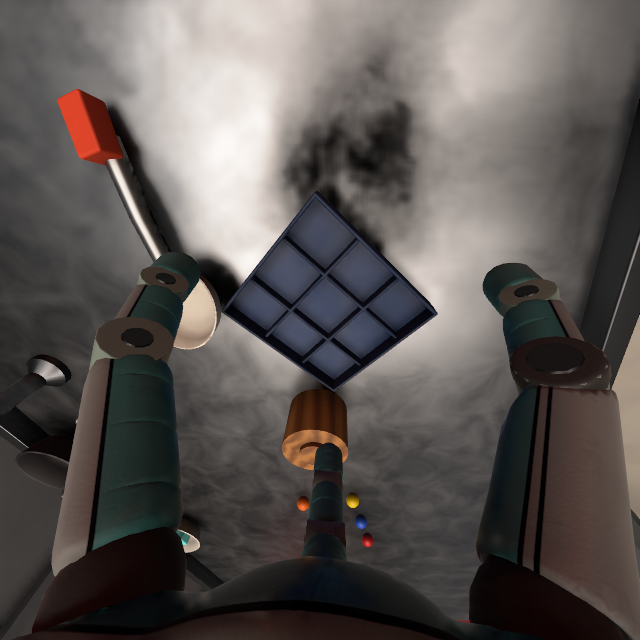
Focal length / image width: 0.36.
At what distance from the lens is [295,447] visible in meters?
0.268

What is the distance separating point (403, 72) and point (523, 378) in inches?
7.67

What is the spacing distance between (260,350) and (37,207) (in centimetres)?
22.4

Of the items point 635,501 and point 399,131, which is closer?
point 399,131

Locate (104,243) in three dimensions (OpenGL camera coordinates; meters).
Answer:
(-0.192, 0.068, -0.228)

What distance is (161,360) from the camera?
6.9cm

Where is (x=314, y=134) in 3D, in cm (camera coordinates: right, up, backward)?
(-0.4, 12.9, -17.9)

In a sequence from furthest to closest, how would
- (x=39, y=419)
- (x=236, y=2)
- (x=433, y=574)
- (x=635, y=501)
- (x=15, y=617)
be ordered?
(x=635, y=501) → (x=15, y=617) → (x=433, y=574) → (x=39, y=419) → (x=236, y=2)

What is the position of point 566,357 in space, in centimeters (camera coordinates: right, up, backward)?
(5.8, -0.9, -6.0)

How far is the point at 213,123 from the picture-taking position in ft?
0.588

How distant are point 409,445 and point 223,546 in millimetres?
499

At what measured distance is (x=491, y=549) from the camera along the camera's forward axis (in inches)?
1.68

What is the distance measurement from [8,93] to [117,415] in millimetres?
279

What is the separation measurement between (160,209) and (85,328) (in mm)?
172

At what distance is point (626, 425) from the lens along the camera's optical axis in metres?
1.452

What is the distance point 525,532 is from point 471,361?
0.258m

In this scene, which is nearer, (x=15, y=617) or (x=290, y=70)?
(x=290, y=70)

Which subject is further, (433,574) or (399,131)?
(433,574)

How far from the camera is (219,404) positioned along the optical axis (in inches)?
12.77

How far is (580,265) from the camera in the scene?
0.693 feet

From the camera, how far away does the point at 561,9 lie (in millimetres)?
143

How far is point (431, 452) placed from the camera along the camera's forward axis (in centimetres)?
34.5

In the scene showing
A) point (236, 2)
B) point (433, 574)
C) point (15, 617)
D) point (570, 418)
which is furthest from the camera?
point (15, 617)
